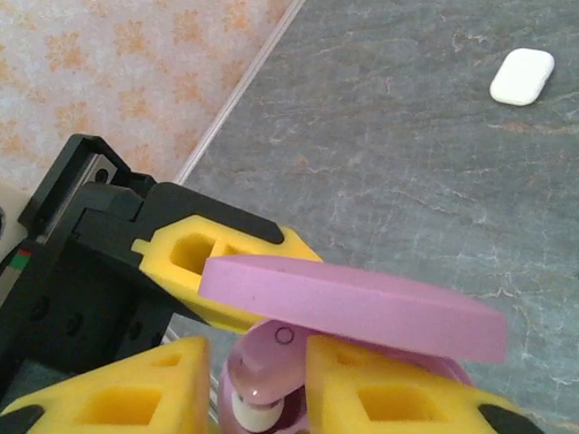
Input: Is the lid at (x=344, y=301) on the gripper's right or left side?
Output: right
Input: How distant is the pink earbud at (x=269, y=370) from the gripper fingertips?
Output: 0.004 m
